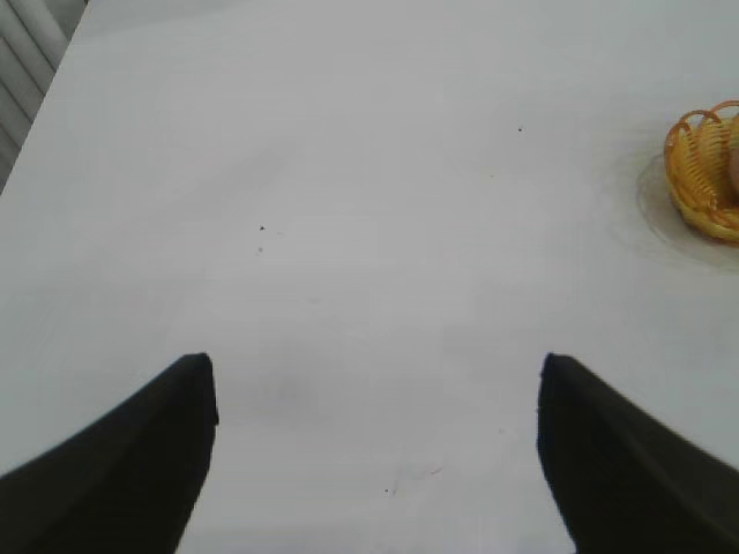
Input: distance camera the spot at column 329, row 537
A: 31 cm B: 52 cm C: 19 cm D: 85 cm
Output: A
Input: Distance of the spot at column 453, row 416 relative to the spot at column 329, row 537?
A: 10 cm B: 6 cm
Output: A
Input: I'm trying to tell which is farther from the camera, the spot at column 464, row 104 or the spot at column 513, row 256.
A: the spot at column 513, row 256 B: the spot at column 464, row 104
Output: B
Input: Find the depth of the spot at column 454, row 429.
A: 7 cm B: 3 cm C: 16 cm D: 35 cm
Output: D
